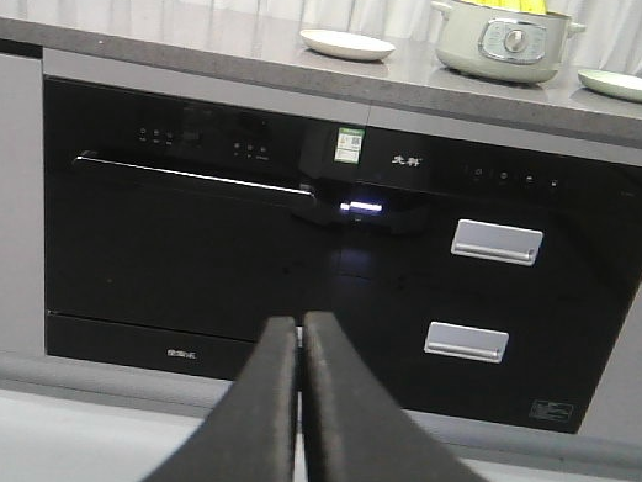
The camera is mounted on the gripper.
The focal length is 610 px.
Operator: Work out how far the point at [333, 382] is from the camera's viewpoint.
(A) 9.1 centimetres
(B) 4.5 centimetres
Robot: (A)
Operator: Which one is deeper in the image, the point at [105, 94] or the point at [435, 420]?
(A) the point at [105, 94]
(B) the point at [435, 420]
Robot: (B)
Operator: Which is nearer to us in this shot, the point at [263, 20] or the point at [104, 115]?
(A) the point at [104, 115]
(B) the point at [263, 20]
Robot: (A)
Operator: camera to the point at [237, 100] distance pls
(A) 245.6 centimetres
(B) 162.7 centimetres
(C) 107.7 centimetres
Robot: (C)
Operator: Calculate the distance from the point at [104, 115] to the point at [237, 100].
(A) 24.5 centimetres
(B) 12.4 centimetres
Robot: (A)
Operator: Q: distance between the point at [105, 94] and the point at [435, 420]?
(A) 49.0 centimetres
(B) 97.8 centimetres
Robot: (B)
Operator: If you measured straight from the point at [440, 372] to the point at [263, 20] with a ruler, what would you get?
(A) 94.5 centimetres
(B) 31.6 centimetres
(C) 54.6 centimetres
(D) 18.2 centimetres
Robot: (A)
